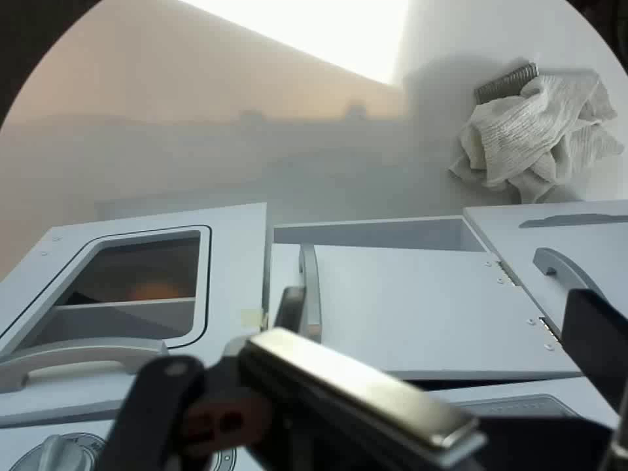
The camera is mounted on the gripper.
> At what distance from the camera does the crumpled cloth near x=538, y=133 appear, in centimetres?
55.8 cm
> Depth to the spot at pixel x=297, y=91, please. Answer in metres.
0.587 m
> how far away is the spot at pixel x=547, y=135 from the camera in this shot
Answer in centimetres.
56.3 cm
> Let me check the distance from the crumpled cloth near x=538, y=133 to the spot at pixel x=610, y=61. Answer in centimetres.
14.2 cm
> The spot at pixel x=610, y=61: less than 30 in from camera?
yes
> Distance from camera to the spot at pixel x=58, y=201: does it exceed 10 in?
yes
